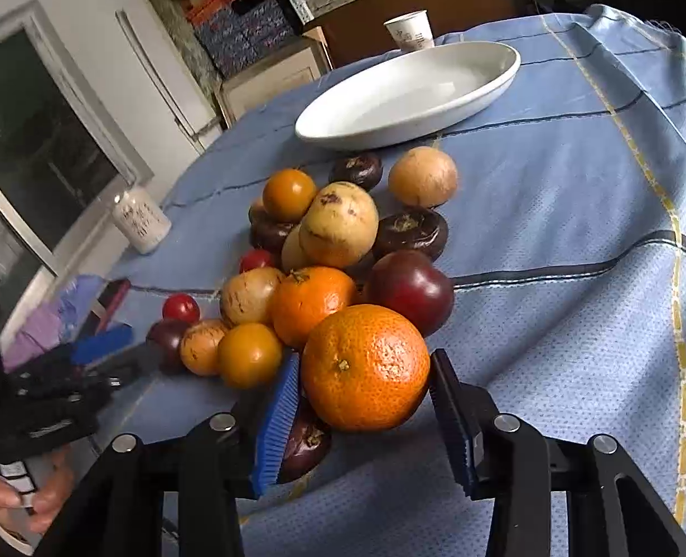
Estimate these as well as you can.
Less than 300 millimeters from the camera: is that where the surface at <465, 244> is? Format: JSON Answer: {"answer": true}
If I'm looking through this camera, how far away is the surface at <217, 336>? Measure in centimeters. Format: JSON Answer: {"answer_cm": 18.8}
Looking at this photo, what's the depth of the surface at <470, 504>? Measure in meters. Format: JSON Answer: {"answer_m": 0.091}
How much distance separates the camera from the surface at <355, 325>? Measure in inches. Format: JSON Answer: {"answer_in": 4.7}
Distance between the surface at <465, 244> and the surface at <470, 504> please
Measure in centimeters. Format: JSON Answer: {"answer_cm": 13.5}
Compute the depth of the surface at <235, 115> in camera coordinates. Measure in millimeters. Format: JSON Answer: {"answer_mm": 1538}
